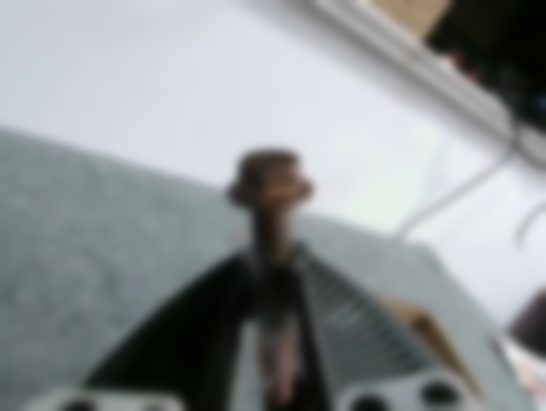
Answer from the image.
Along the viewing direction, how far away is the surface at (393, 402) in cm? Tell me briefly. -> That's 7.4 cm.
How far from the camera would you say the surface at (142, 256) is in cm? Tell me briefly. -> Somewhere near 35.3 cm.
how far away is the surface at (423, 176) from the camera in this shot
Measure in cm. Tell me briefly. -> Depth: 70.6 cm.
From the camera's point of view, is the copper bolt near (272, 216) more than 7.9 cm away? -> Yes.
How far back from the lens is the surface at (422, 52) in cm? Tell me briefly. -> About 55.1 cm from the camera.
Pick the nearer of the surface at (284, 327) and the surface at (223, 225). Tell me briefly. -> The surface at (284, 327) is closer to the camera.
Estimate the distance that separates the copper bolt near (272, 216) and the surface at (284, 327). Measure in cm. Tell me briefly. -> 3.4 cm or so.
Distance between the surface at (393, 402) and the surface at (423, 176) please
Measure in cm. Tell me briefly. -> It comes to 67.4 cm.
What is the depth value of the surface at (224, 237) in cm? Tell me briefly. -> Approximately 44.0 cm.
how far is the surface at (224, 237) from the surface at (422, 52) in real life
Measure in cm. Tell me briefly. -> The distance is about 34.1 cm.
